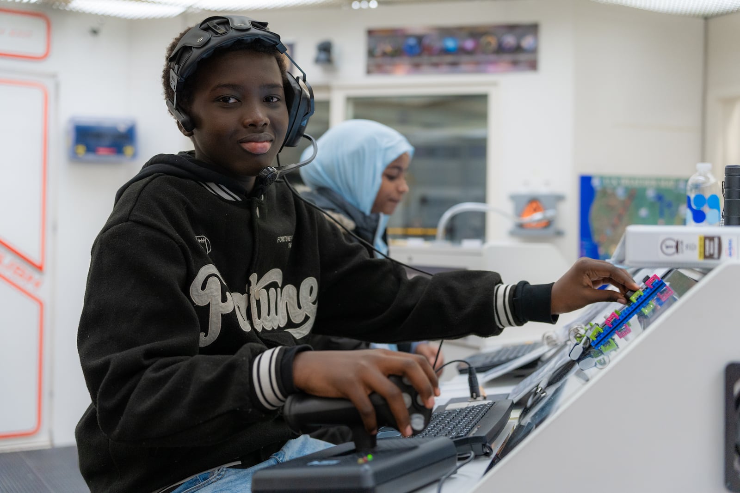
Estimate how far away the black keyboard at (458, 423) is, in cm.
94.2
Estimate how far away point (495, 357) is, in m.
1.70
